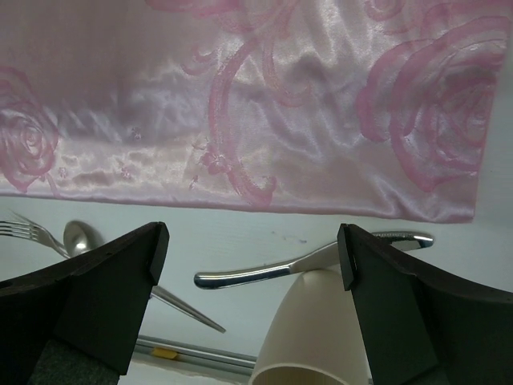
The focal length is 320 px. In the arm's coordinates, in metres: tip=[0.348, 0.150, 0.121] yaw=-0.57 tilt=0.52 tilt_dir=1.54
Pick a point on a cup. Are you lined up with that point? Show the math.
Cup: at (313, 346)
Where the gripper would land: (292, 164)
Gap right in the picture ≈ 0.032 m
Gap up in the picture ≈ -0.091 m
Picture right, in the arm's axes = (cos(yaw), sin(yaw)) = (cos(-0.57), sin(-0.57)) = (0.842, -0.540)
Picture up, in the arm's axes = (-sin(yaw), cos(yaw)) = (0.540, 0.842)
Move = gap right * picture right + gap up * picture up = 0.032 * (0.842, -0.540) + (-0.091) * (0.540, 0.842) = (-0.022, -0.094) m
Goal = tip + move = (0.348, 0.150) + (-0.022, -0.094) = (0.326, 0.056) m
Distance to move = sqrt((-0.022)^2 + (-0.094)^2) = 0.097 m
Lined up (within 0.02 m)? 0.097 >= 0.02, so no
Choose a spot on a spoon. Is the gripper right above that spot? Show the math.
Spoon: at (81, 238)
Where the gripper would land: (292, 164)
Gap right in the picture ≈ -0.230 m
Gap up in the picture ≈ -0.108 m
Picture right, in the arm's axes = (cos(yaw), sin(yaw)) = (cos(-0.57), sin(-0.57)) = (0.842, -0.540)
Picture up, in the arm's axes = (-sin(yaw), cos(yaw)) = (0.540, 0.842)
Move = gap right * picture right + gap up * picture up = -0.230 * (0.842, -0.540) + (-0.108) * (0.540, 0.842) = (-0.252, 0.033) m
Goal = tip + move = (0.348, 0.150) + (-0.252, 0.033) = (0.096, 0.183) m
Distance to move = sqrt((-0.252)^2 + 0.033^2) = 0.254 m
Lined up (within 0.02 m)? 0.254 >= 0.02, so no
